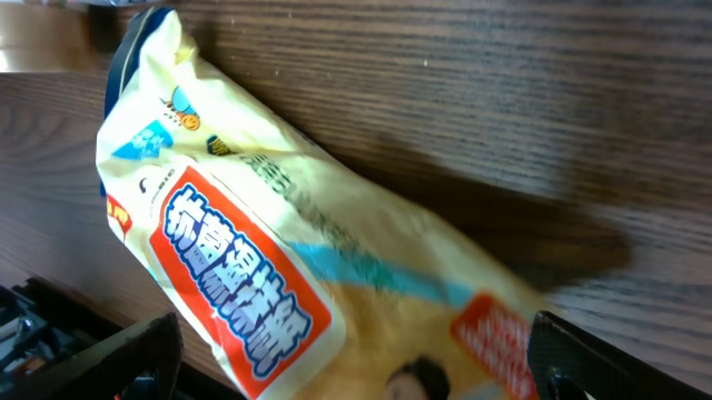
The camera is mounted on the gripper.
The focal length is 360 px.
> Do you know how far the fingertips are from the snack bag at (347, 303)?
approx 1.3 cm
